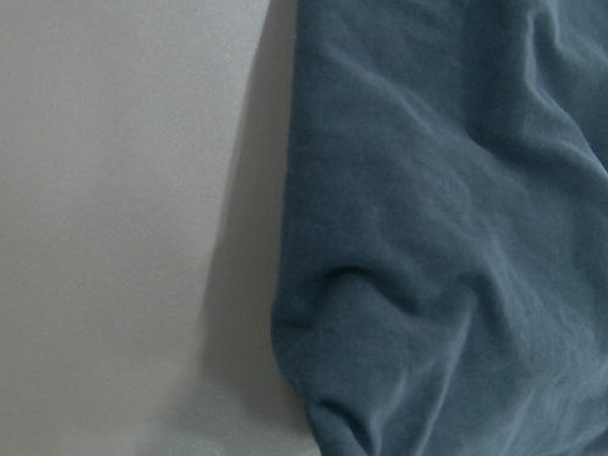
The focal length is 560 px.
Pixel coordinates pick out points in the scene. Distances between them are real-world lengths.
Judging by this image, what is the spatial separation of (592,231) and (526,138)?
4.6 centimetres

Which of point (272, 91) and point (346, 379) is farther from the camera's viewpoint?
point (272, 91)

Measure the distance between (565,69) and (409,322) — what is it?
120 mm

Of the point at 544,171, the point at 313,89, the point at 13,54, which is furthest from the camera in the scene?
the point at 544,171

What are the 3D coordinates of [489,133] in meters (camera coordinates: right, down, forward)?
(0.066, -0.033, 0.195)

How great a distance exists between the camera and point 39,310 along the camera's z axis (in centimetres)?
14.9

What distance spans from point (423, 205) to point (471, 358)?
0.171ft

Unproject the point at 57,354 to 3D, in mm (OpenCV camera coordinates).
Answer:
(-66, 34, 152)

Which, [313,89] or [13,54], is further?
[313,89]

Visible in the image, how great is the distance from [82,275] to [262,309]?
0.06 metres

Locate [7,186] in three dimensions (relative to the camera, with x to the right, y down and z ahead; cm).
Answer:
(-7.6, -1.1, 14.5)

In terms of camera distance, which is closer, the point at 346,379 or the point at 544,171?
the point at 346,379

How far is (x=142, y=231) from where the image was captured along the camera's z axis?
0.16 meters

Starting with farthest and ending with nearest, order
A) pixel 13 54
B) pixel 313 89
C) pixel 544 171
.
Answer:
pixel 544 171 > pixel 313 89 > pixel 13 54

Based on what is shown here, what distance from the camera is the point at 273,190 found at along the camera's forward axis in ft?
0.59

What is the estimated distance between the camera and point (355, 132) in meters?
0.17

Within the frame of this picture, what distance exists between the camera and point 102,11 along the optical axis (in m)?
0.15

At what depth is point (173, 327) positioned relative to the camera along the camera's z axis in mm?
166

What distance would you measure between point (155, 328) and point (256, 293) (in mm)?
32

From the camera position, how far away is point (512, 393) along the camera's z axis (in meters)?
0.18

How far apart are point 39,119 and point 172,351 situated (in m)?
0.07

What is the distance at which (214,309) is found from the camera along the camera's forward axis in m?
0.17

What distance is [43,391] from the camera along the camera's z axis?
0.495ft
